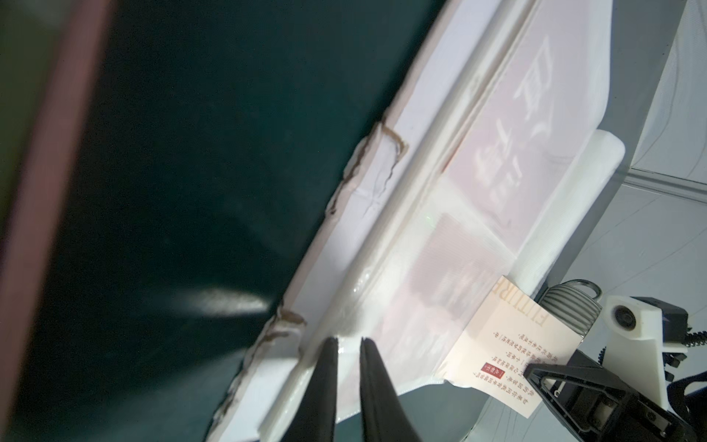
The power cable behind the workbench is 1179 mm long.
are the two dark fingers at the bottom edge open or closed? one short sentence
They are slightly open, with a narrow gap between them.
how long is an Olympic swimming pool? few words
50 metres
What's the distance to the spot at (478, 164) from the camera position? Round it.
approx. 10 cm
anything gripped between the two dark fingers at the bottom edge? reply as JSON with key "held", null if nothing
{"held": null}
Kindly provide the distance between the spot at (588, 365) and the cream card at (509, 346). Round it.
approx. 10 cm
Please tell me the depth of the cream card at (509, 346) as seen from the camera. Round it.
approx. 22 cm
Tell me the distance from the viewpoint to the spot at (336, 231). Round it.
approx. 8 cm
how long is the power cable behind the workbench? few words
1179 mm
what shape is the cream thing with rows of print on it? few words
flat and rectangular
